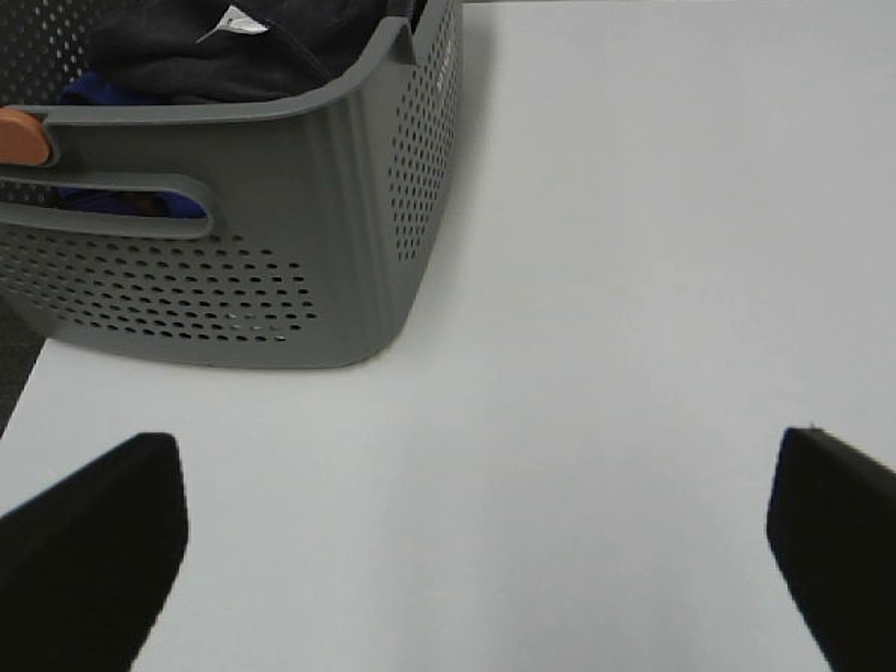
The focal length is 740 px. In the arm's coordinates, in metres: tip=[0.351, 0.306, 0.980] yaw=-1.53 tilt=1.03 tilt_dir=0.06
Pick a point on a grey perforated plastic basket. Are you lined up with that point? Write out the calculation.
Grey perforated plastic basket: at (301, 246)
Going straight down, the gripper lands: below the picture
Offset right in the picture ≈ -0.082 m
Offset up in the picture ≈ 0.173 m
Picture right, in the arm's axes = (cos(yaw), sin(yaw)) = (cos(-1.53), sin(-1.53)) = (0.041, -0.999)
Picture up, in the arm's axes = (-sin(yaw), cos(yaw)) = (0.999, 0.041)
Move = offset right · picture right + offset up · picture up = -0.082 · (0.041, -0.999) + 0.173 · (0.999, 0.041) = (0.169, 0.089) m
New position = tip + move = (0.351, 0.306) + (0.169, 0.089) = (0.520, 0.395) m
Length of the move = √(0.169² + 0.089²) = 0.191 m
Lined up (within 0.02 m)? 0.191 ≥ 0.02, so no
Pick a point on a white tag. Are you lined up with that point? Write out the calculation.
White tag: at (237, 21)
Going straight down, the gripper lands: below the picture
Offset right in the picture ≈ -0.136 m
Offset up in the picture ≈ 0.325 m
Picture right, in the arm's axes = (cos(yaw), sin(yaw)) = (cos(-1.53), sin(-1.53)) = (0.041, -0.999)
Picture up, in the arm's axes = (-sin(yaw), cos(yaw)) = (0.999, 0.041)
Move = offset right · picture right + offset up · picture up = -0.136 · (0.041, -0.999) + 0.325 · (0.999, 0.041) = (0.319, 0.149) m
New position = tip + move = (0.351, 0.306) + (0.319, 0.149) = (0.670, 0.455) m
Length of the move = √(0.319² + 0.149²) = 0.352 m
Lined up (within 0.02 m)? 0.352 ≥ 0.02, so no
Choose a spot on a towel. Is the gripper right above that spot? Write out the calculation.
Towel: at (326, 27)
Going straight down, the gripper lands: below the picture
Offset right in the picture ≈ -0.092 m
Offset up in the picture ≈ 0.343 m
Picture right, in the arm's axes = (cos(yaw), sin(yaw)) = (cos(-1.53), sin(-1.53)) = (0.041, -0.999)
Picture up, in the arm's axes = (-sin(yaw), cos(yaw)) = (0.999, 0.041)
Move = offset right · picture right + offset up · picture up = -0.092 · (0.041, -0.999) + 0.343 · (0.999, 0.041) = (0.339, 0.106) m
New position = tip + move = (0.351, 0.306) + (0.339, 0.106) = (0.690, 0.412) m
Length of the move = √(0.339² + 0.106²) = 0.355 m
Lined up (within 0.02 m)? 0.355 ≥ 0.02, so no
